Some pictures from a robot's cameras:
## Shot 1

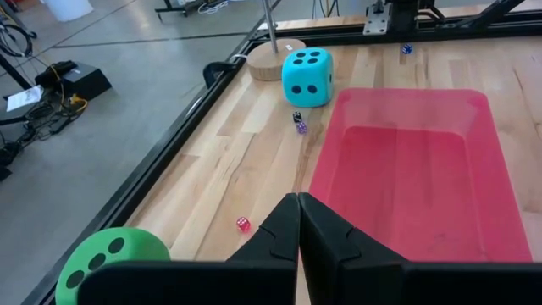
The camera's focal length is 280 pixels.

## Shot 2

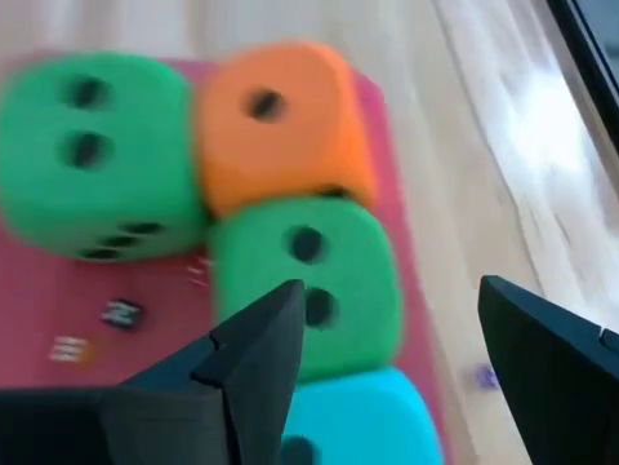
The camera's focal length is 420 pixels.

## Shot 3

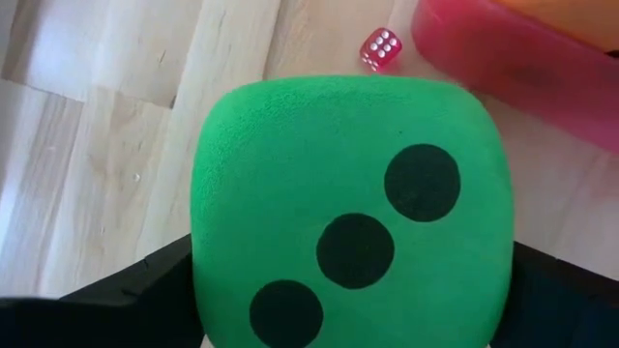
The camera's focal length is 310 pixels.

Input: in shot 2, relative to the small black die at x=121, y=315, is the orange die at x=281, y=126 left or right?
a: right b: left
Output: a
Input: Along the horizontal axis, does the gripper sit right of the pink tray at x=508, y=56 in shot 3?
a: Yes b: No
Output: b
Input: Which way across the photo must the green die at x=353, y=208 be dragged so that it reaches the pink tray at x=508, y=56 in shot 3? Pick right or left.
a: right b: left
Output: a
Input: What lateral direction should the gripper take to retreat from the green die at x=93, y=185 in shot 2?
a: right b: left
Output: a
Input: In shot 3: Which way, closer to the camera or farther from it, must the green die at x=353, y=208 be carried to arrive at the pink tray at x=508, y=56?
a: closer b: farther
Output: b
